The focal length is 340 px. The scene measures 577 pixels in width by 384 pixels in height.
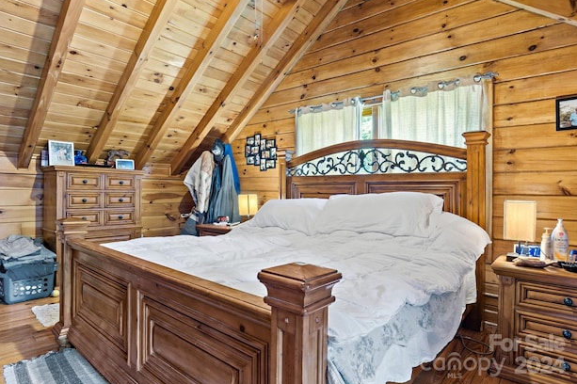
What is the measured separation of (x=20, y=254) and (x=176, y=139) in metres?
1.99

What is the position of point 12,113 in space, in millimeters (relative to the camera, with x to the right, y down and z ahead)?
(-2545, -725, 3092)

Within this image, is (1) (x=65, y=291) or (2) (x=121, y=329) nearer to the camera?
(2) (x=121, y=329)

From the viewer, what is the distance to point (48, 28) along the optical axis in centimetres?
257

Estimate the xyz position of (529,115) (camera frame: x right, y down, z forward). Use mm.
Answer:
(1759, -560, 2484)

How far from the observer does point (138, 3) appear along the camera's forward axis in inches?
106

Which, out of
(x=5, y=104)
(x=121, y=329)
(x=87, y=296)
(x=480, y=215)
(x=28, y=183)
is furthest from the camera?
(x=28, y=183)

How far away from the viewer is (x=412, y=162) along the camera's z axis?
2956 mm

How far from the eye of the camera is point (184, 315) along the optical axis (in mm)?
1318

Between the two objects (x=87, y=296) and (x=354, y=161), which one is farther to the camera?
(x=354, y=161)

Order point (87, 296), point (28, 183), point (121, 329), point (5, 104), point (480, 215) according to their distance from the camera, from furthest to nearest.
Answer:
point (28, 183)
point (5, 104)
point (480, 215)
point (87, 296)
point (121, 329)

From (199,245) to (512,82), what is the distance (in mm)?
2599

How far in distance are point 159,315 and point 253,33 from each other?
298 cm

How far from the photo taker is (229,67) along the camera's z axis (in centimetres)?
368

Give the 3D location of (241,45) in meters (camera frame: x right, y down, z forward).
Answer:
(-0.49, -1.53, 3.52)

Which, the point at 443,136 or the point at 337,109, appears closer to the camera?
the point at 443,136

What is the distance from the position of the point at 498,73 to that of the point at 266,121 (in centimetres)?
250

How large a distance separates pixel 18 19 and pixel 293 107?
8.42 feet

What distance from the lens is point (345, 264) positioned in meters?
1.72

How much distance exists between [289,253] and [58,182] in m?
2.68

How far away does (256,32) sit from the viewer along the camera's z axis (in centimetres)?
340

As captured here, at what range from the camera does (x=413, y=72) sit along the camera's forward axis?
3.06 metres

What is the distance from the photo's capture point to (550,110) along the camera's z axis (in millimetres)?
2406
